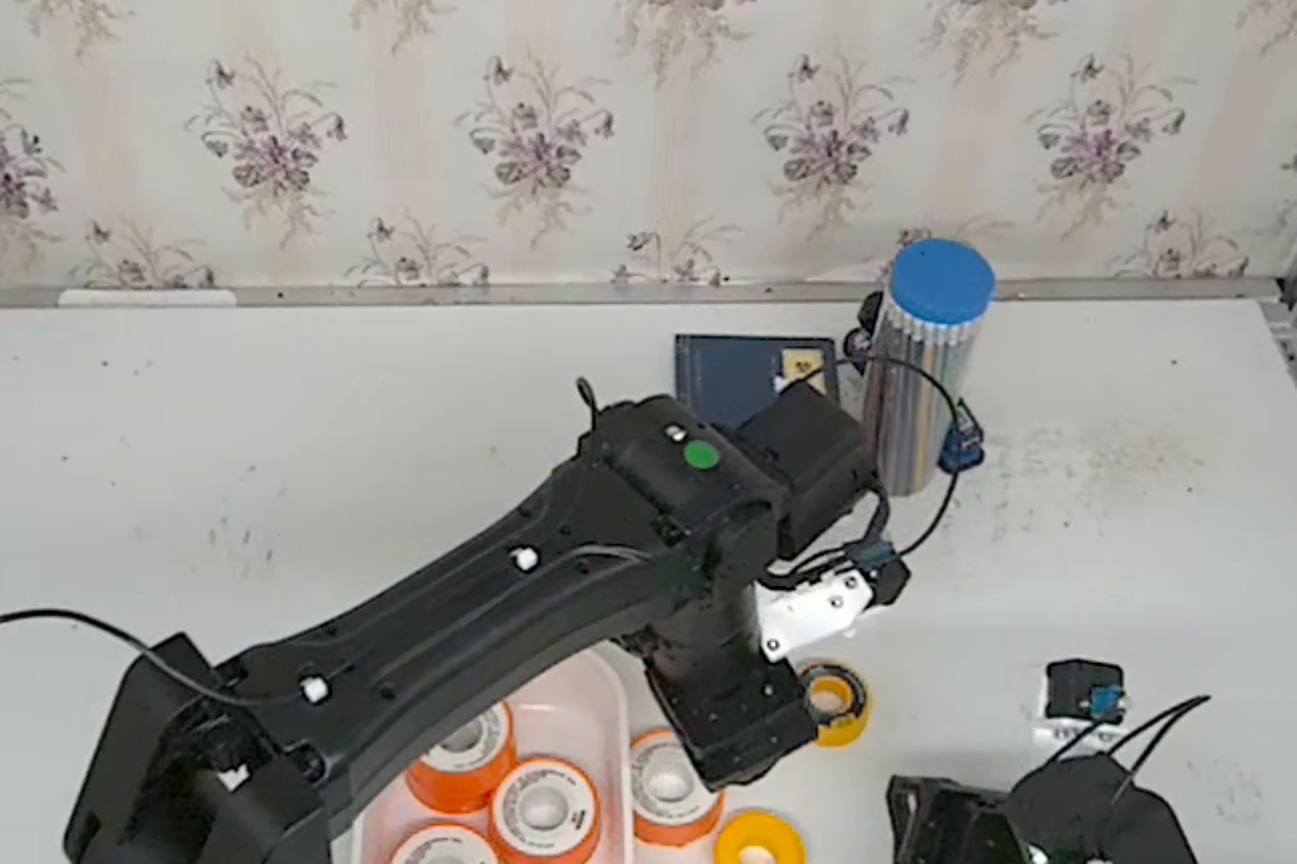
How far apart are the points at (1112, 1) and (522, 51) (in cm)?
43.8
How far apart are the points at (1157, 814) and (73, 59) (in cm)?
89.6
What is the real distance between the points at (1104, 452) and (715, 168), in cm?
37.7
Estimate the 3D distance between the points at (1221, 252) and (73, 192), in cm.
97.0
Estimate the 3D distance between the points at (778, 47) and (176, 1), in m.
0.447
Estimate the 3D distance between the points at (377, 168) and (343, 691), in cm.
73.1
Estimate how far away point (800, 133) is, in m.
1.175
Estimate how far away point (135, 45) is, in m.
1.096
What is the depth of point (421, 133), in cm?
115.7
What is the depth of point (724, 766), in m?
0.739
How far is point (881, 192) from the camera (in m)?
1.221
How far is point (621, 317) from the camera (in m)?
1.251
